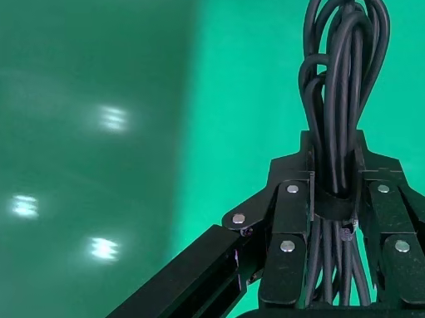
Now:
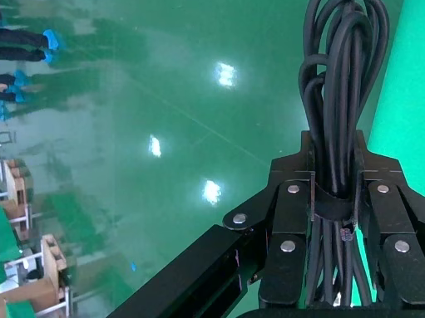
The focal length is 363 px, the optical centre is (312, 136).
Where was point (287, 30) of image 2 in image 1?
[34, 35]
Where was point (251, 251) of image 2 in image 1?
on the gripper
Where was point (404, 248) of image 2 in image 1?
on the gripper
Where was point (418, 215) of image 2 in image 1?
on the gripper
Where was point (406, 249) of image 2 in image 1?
on the gripper
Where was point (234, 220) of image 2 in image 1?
on the gripper
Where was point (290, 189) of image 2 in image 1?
on the gripper
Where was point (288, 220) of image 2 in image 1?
on the gripper
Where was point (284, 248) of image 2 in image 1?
on the gripper
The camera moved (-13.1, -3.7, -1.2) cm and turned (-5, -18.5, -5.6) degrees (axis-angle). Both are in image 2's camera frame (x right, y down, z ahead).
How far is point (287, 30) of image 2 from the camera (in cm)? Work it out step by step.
Match in image 1: (34, 35)
Lens distortion: small
Without the rotation = (34, 35) rotated by (5, 18.5, 5.6) degrees = (193, 1)
Disparity in x = 193 - 287 = -94 px
Pixels from centre = 193 - 312 = -119 px
Depth = (focal length × move right - pixels from centre × move ahead) / disparity = (363 × (-13.1) - (-119) × (-1.2)) / (-94) = (-4755.3 - 142.8) / (-94) = -4898.1 / (-94) = 52.1 cm
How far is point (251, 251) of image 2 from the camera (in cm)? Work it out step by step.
Match in image 1: it moves with the camera, so can't triangulate
Depth by eye ≈ 10.7 cm
